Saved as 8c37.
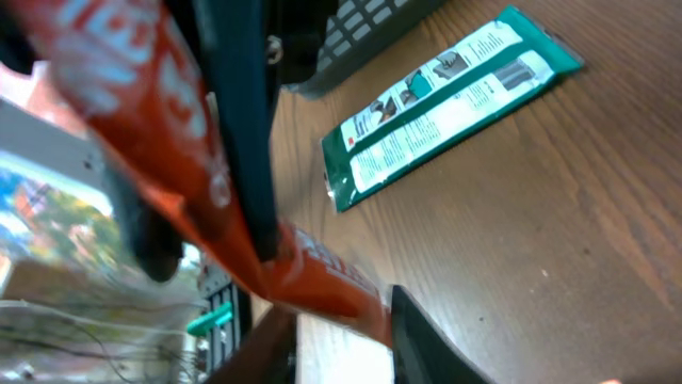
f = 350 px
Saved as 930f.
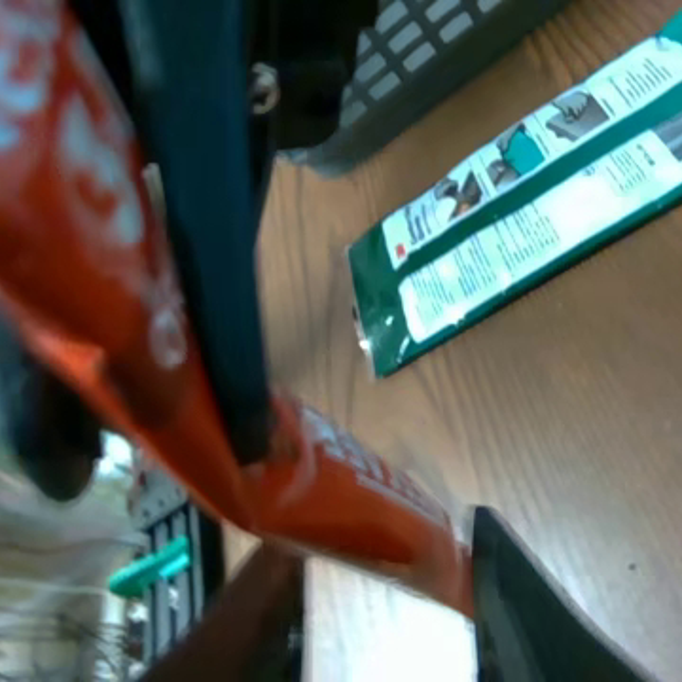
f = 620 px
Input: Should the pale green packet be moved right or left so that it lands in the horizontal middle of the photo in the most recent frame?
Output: Left.
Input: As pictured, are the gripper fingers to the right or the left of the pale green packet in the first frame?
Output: Left.
